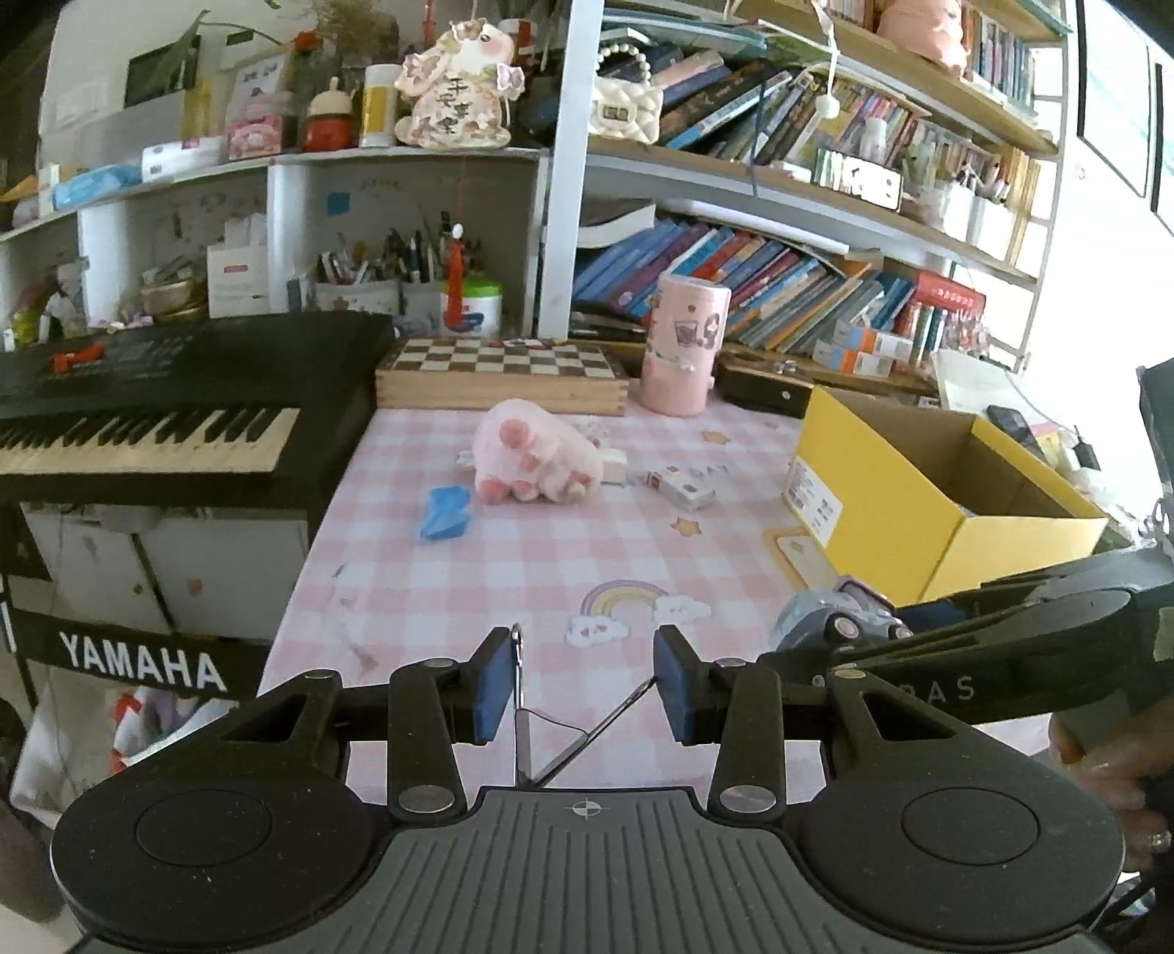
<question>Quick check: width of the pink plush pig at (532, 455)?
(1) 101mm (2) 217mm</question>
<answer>1</answer>
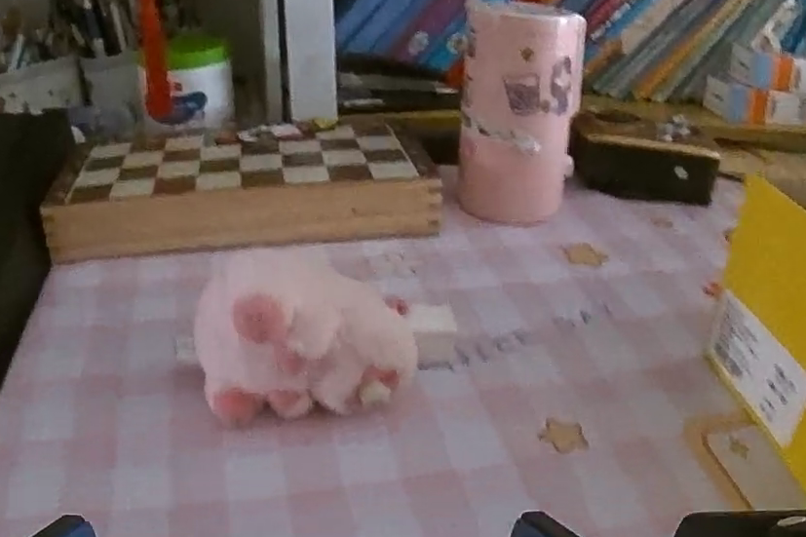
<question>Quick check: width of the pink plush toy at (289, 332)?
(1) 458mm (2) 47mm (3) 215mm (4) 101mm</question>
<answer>4</answer>
